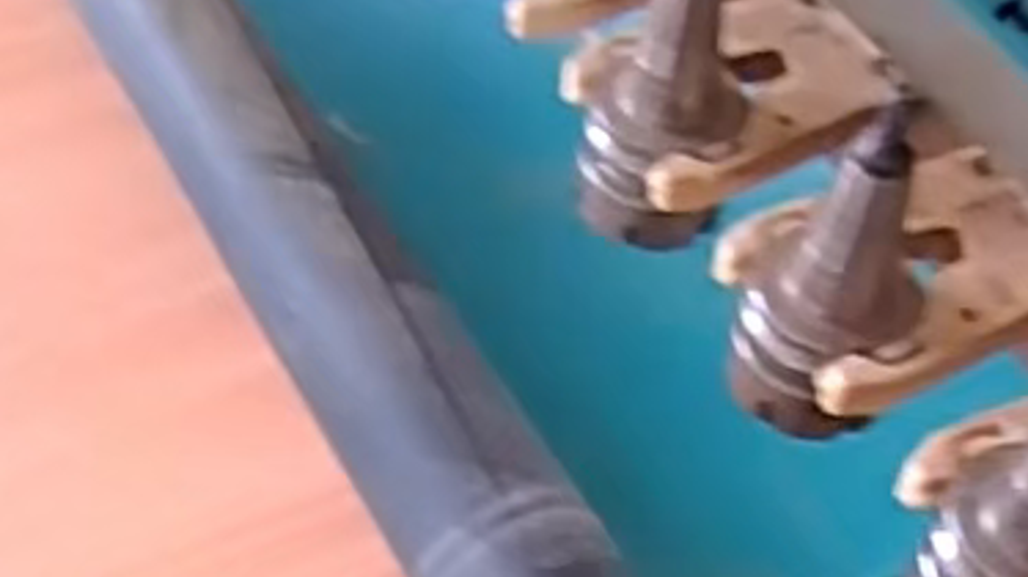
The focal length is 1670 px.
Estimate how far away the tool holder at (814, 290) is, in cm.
46.5
